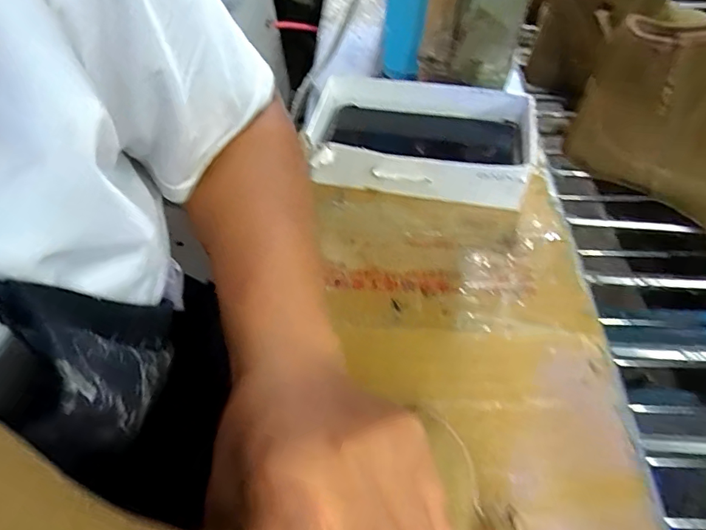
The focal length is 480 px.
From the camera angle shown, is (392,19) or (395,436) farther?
(392,19)

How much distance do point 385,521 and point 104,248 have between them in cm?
15.1

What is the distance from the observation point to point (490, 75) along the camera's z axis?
42.3 cm

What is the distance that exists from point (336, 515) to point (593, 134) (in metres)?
0.44

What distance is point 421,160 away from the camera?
0.38 m

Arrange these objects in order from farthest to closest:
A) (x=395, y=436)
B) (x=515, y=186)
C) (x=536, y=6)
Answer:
(x=536, y=6) → (x=515, y=186) → (x=395, y=436)

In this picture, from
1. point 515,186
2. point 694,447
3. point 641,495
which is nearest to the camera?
point 641,495

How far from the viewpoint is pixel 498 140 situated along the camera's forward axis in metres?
0.46

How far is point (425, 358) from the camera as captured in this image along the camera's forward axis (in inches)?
12.64

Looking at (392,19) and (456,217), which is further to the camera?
(392,19)

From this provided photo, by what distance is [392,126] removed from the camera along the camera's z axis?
474mm

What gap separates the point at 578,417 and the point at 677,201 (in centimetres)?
26.2

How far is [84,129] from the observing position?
160 mm

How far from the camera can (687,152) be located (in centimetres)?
41.4

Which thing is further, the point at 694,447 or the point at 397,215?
the point at 397,215

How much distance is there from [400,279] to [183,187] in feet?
0.55

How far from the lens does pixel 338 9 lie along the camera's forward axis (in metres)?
0.65

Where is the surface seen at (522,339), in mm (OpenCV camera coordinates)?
(117, 52, 330)

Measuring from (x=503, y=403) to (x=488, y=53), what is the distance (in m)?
0.29

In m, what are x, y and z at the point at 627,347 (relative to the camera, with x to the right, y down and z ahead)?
(0.211, 0.064, 0.366)

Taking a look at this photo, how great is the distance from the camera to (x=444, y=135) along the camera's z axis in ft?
1.54

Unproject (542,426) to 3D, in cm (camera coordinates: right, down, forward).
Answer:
(11.4, 9.7, 28.6)

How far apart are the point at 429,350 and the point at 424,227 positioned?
0.389 ft
